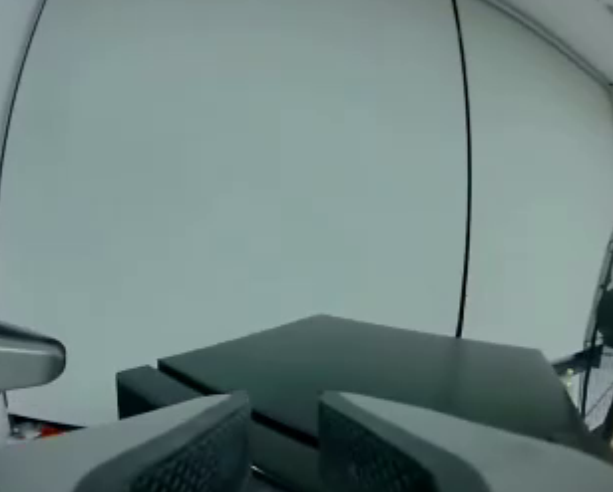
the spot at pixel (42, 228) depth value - 76.9 centimeters
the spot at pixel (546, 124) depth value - 137.2 centimeters
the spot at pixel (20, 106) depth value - 72.3 centimeters
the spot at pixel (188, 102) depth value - 88.6 centimeters
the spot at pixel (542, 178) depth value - 134.9 centimeters
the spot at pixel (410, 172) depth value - 111.3 centimeters
